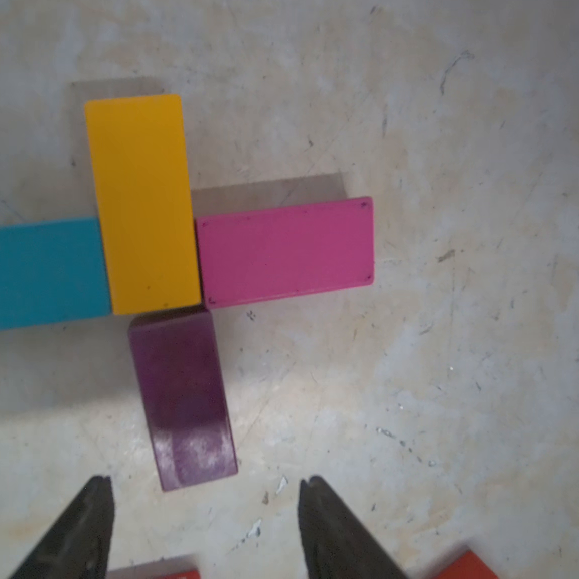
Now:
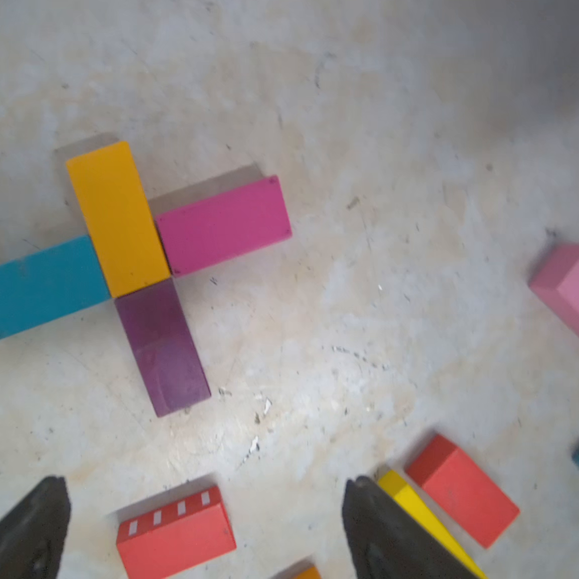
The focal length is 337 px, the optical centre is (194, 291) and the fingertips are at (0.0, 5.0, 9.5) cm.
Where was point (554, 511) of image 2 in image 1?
out of view
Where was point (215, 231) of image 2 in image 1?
[274, 255]
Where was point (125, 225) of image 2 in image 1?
[153, 216]
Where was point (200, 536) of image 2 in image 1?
out of view
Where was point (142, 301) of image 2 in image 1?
[165, 334]
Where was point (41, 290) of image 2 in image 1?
[14, 281]
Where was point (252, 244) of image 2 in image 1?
[318, 283]
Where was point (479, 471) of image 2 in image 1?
out of view
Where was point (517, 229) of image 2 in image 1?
out of view
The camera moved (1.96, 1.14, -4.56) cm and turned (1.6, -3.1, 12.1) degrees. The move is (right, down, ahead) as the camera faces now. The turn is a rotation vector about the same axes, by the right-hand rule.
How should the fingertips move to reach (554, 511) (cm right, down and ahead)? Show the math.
In image 1: out of view, so can't triangulate
Depth ≈ 20.8 cm
Right of the camera ≈ 22.3 cm
Down from the camera ≈ 12.7 cm
From the fingertips = (right, down, depth) - fingertips = (22.3, 12.7, 20.8) - (0.0, 5.0, 9.5) = (22.3, 7.7, 11.3) cm
Between the fingers? no
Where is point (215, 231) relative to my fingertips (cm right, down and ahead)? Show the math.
In image 1: (274, 255)
Lens distortion: small
With the camera's turn undone = (274, 255) rotated by (-1.6, 3.1, -12.1) degrees = (285, 246)
Disparity in x = 285 - 215 = 70 px
Pixels from centre = 285 - 194 = 91 px
Depth = (focal length * move right - pixels from centre * move ahead) / disparity = (337 * 1.96 - 91 * (-4.56)) / 70 = (660.52 - (-414.96)) / 70 = 1075.48 / 70 = 15.4 cm
Right of the camera = (x - centre x) * depth / focal length = (215 - 194) * 15.4 / 337 = 1.0 cm
Down from the camera = (y - centre y) * depth / focal length = (231 - 291) * 15.4 / 337 = -2.7 cm
From the fingertips = (right, down, depth) - fingertips = (1.0, -2.7, 15.4) - (0.0, 5.0, 9.5) = (1.0, -7.7, 5.9) cm
Between the fingers? no
